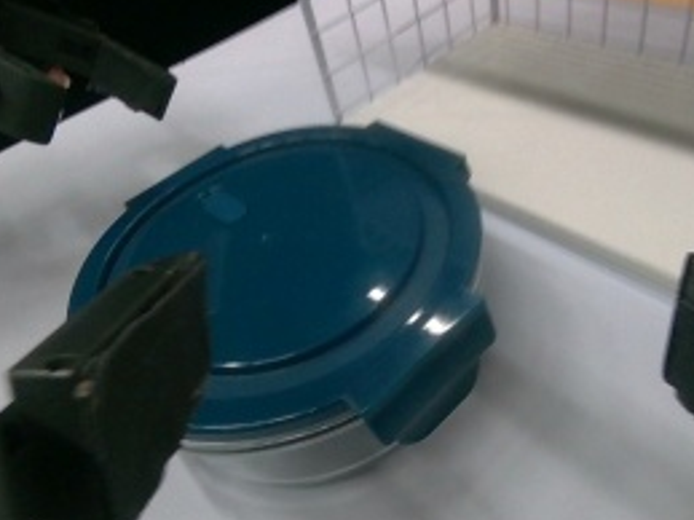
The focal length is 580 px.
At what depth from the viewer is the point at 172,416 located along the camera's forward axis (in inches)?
3.33

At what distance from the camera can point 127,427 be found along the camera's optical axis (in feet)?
0.238

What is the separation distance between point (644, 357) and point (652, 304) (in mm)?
27

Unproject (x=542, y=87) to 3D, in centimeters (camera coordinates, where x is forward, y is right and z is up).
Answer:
(33.7, 11.6, 10.2)

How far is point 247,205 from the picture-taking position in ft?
0.735

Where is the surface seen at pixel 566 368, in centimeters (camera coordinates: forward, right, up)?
(22.1, 8.5, -4.2)

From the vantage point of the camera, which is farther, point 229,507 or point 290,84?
point 290,84

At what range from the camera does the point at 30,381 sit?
6.5cm

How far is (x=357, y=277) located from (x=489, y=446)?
8.1 cm

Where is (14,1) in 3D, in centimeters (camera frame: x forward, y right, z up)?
(27.2, -15.2, 11.9)

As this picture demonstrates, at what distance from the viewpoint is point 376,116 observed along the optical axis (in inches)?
13.94

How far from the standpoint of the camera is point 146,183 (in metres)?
0.387

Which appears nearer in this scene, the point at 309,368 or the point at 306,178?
the point at 309,368

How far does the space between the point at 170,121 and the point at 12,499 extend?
0.419 metres

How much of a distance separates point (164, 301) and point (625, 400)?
0.599ft

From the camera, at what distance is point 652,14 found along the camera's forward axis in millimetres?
386

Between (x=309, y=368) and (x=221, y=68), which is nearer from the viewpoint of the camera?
(x=309, y=368)

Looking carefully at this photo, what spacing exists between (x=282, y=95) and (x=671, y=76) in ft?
0.849

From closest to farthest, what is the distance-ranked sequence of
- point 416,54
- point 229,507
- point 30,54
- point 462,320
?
point 462,320 < point 229,507 < point 30,54 < point 416,54

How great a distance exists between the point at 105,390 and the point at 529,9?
437mm

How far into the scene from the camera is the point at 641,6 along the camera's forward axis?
0.397 metres

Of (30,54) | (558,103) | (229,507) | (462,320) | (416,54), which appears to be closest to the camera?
(462,320)

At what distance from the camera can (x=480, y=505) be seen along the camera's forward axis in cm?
19.3
